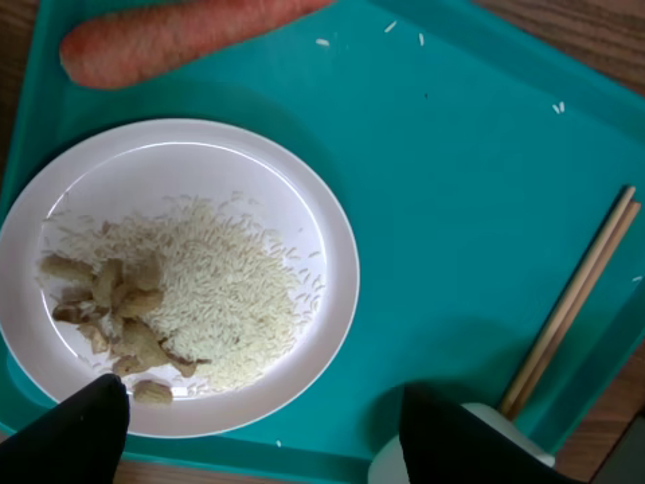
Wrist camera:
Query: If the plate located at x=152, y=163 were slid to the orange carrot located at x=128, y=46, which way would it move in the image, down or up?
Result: up
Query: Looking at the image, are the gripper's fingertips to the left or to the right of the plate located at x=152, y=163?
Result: right
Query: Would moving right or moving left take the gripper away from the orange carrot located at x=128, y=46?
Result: right
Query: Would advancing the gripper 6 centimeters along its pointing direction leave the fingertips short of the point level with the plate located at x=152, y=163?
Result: yes
